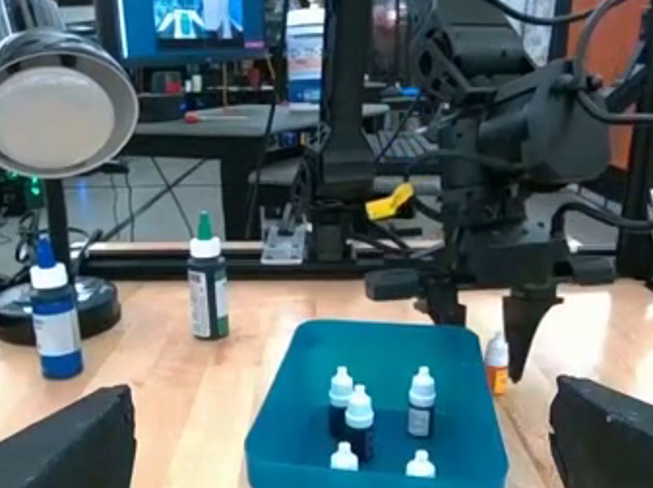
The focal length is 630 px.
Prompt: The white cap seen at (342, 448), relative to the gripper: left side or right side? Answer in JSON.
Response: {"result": "right"}

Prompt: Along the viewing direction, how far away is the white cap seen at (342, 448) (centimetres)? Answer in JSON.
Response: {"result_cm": 39.1}

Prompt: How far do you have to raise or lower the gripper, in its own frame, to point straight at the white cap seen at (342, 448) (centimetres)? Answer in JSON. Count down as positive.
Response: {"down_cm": 17.2}

